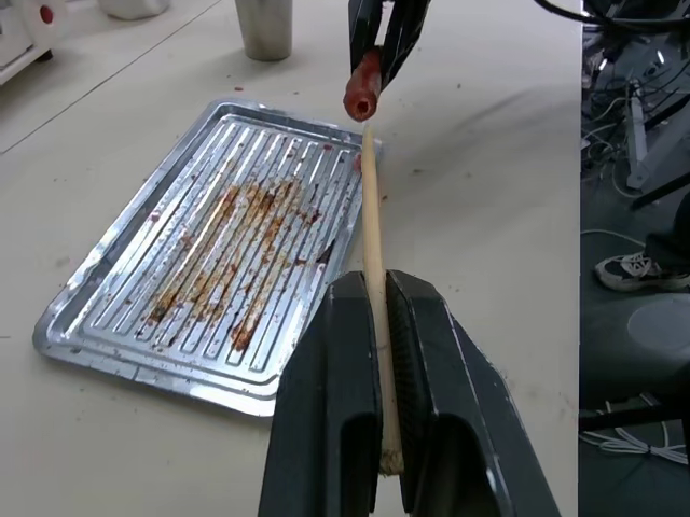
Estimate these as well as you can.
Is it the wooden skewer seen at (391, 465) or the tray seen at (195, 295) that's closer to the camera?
The wooden skewer is closer.
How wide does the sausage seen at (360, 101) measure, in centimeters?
The sausage seen at (360, 101): about 1.5 centimeters.
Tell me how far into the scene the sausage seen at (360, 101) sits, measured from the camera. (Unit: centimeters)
Close to 18.8 centimeters.
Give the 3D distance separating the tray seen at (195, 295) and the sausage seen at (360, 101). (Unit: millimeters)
~135 millimeters
